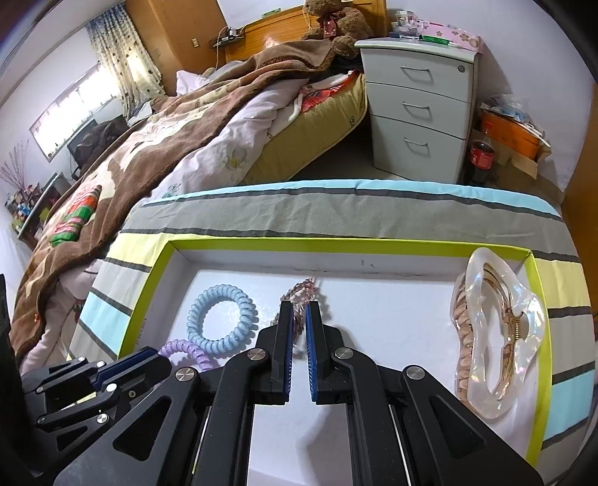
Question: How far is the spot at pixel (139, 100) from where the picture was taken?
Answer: 63.3 inches

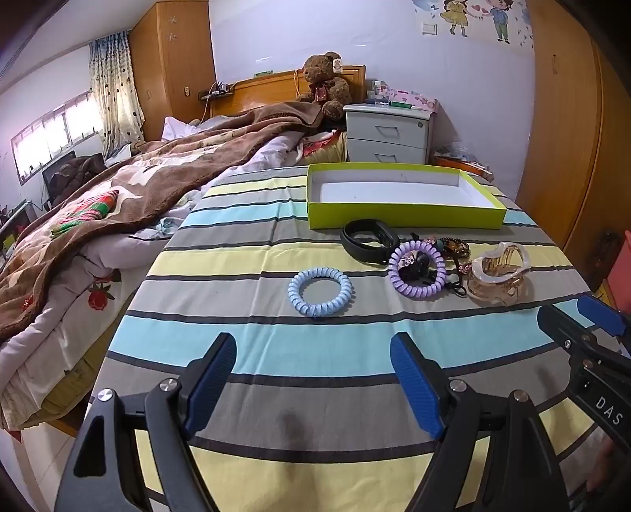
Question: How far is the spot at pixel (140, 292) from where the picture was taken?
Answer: 8.7 inches

